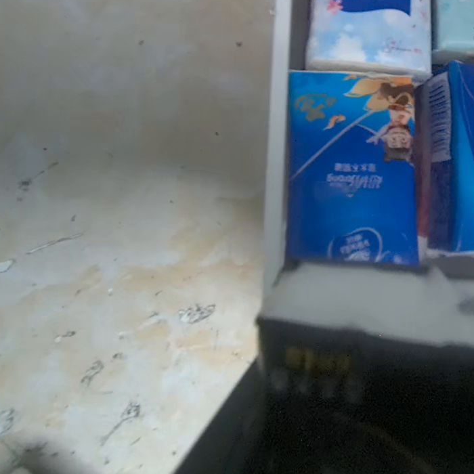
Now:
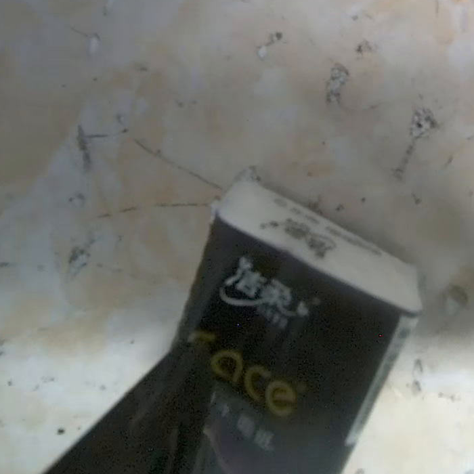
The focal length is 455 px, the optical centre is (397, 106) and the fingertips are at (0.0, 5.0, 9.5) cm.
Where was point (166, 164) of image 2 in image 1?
out of view
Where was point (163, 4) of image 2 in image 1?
[14, 292]
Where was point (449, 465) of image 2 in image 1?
out of view
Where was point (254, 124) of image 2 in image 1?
[28, 382]
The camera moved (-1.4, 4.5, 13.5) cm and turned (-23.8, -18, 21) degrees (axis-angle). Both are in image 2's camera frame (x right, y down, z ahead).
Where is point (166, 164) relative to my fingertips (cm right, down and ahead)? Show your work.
Match in image 1: out of view, so can't triangulate
Depth ≈ 11.4 cm
Right of the camera = (x − centre x) × depth ÷ focal length = (166 − 397) × 11.4 ÷ 455 = -5.8 cm
Down from the camera = (y − centre y) × depth ÷ focal length = (164 − 106) × 11.4 ÷ 455 = 1.5 cm
From the fingertips = (right, down, depth) − fingertips = (-5.8, 1.5, 11.4) − (0.0, 5.0, 9.5) = (-5.8, -3.5, 1.9) cm
Would closing now pinch that exact spot? no
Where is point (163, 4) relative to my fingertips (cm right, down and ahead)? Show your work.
Match in image 1: (14, 292)
Lens distortion: small, but non-square pixels can throw off triangulation
Depth ≈ 10.8 cm
Right of the camera = (x − centre x) × depth ÷ focal length = (163 − 397) × 10.8 ÷ 455 = -5.6 cm
Down from the camera = (y − centre y) × depth ÷ focal length = (4 − 106) × 10.8 ÷ 455 = -2.4 cm
From the fingertips = (right, down, depth) − fingertips = (-5.6, -2.4, 10.8) − (0.0, 5.0, 9.5) = (-5.6, -7.4, 1.3) cm
Would closing now pinch that exact spot? no
